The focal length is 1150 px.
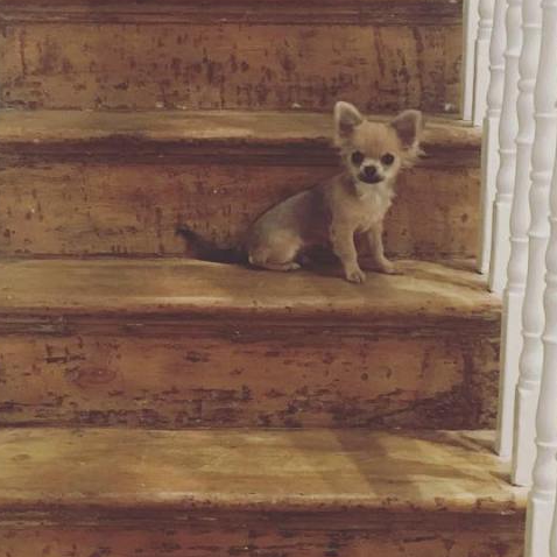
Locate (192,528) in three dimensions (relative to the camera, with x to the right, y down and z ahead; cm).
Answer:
(-12, 36, 163)

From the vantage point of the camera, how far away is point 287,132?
2.06 m

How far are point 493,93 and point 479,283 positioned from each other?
31 centimetres

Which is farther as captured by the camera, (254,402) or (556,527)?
(254,402)

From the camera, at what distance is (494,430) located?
72.2 inches

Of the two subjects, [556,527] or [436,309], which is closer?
[556,527]

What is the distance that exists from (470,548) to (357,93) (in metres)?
0.96

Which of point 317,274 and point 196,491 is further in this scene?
point 317,274

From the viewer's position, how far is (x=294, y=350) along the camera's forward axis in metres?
1.83

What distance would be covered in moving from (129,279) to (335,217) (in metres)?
0.36

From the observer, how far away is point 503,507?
1.59m

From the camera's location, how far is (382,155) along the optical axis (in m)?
1.92

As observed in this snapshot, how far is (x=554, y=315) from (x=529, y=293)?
112 mm

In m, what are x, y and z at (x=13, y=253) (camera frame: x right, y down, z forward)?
(-0.48, -0.04, 2.07)

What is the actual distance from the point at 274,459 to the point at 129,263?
1.63 ft

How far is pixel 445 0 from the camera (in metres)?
2.18

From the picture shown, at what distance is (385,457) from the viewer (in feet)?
5.70

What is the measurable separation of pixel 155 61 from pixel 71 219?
1.23 feet

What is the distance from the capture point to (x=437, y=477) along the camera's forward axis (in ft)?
5.45

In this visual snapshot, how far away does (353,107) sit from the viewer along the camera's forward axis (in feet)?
6.56

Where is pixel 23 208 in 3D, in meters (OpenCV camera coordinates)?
(-0.45, -0.12, 2.05)
